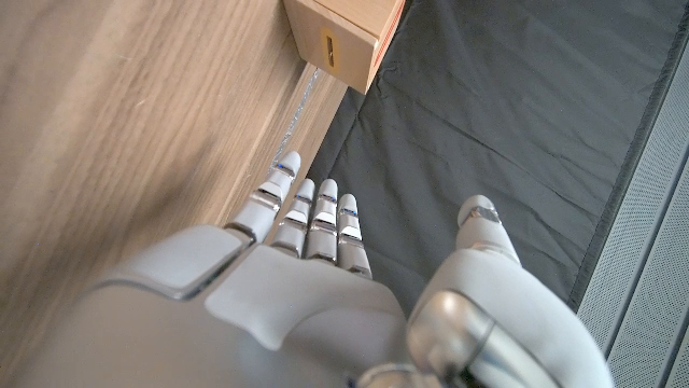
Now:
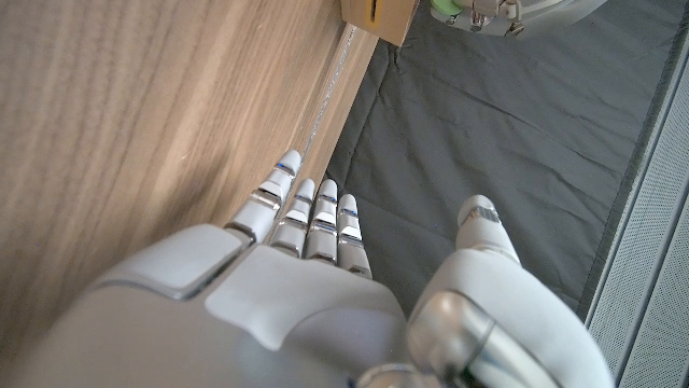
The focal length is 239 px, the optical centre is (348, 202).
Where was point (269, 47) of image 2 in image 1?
[172, 119]
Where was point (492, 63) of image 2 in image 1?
[477, 94]
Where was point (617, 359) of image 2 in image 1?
out of view
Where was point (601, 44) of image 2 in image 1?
[585, 84]
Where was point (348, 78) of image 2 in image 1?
[320, 106]
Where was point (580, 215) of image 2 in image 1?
[556, 256]
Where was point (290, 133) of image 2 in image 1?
[231, 186]
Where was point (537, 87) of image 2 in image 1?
[521, 123]
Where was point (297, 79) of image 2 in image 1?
[234, 133]
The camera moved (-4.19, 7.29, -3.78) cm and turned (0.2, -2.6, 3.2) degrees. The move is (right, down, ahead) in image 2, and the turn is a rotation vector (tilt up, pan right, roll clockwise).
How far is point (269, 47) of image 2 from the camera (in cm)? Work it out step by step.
Match in image 1: (172, 119)
Lens distortion: small, but non-square pixels can throw off triangulation
Estimated depth ≈ 19.2 cm
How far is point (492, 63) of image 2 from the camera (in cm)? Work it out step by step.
Match in image 1: (477, 94)
Lens distortion: small, but non-square pixels can throw off triangulation
Estimated depth ≈ 67.4 cm
